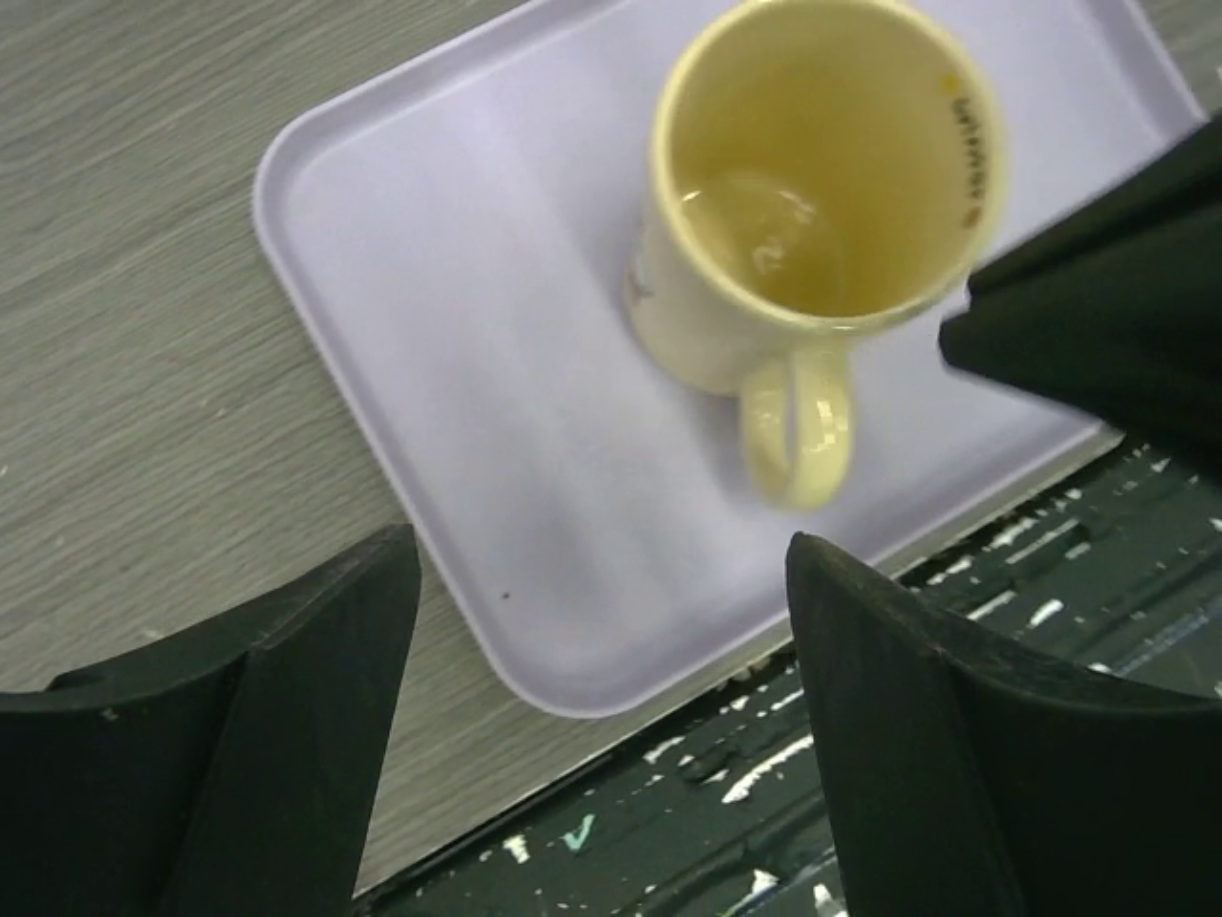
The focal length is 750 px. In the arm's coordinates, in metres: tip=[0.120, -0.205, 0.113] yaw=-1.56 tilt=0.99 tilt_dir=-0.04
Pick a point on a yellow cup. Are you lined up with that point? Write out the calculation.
Yellow cup: pixel (829, 144)
Where the gripper would land if lowered vertically: (579, 544)
Offset right in the image ≈ 0.068 m
Offset up in the image ≈ 0.115 m
Image right, in the arm's axes = (cos(yaw), sin(yaw)) = (cos(-1.56), sin(-1.56)) = (0.011, -1.000)
Image up, in the arm's axes = (-sin(yaw), cos(yaw)) = (1.000, 0.011)
Move = offset right * image right + offset up * image up = 0.068 * (0.011, -1.000) + 0.115 * (1.000, 0.011) = (0.116, -0.067) m
New position = tip + move = (0.120, -0.205) + (0.116, -0.067) = (0.236, -0.272) m
Length of the move = sqrt(0.116^2 + (-0.067)^2) = 0.134 m
Lined up (within 0.02 m)? 0.134 >= 0.02, so no
